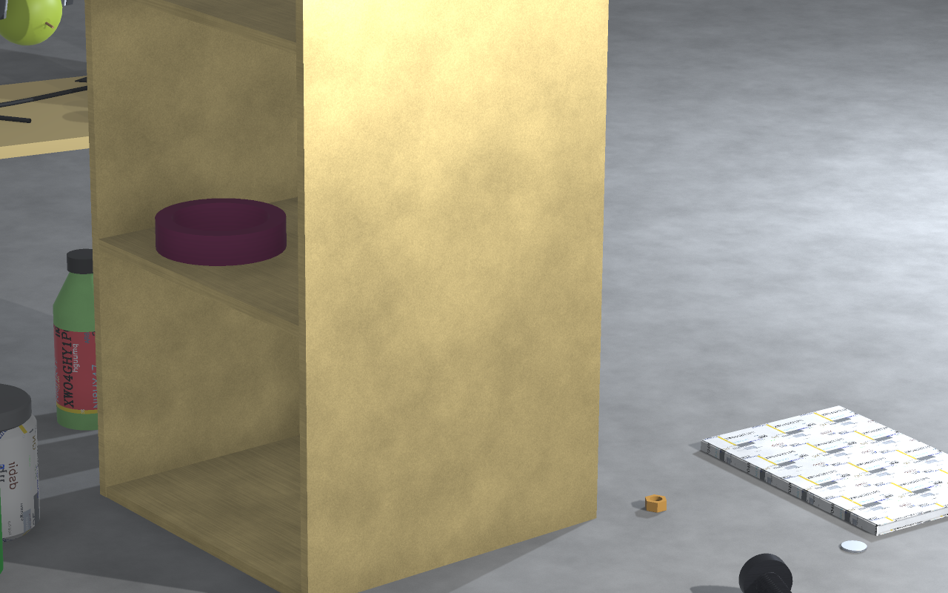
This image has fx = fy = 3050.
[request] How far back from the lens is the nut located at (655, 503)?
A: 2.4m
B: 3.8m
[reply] A
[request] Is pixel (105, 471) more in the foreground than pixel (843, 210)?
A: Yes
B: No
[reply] A
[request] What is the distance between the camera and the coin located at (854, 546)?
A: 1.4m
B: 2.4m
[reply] B
